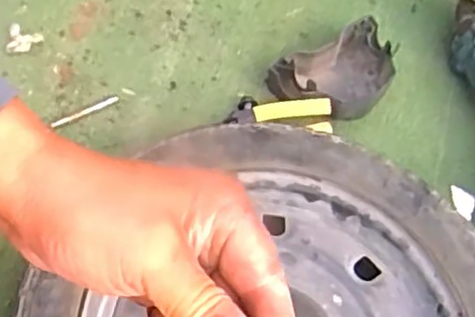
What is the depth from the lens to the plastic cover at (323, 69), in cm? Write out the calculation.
Edge pixels: (277, 98), (389, 42)
True size across the line of sight ≈ 14.3 cm
Size in pixels = sqrt((389 - 277)^2 + (98 - 42)^2) = 125 px
Focal length ≈ 650 px
Distance = focal length * true size / size in pixels = 650 * 14.3 / 125 = 74.4 cm
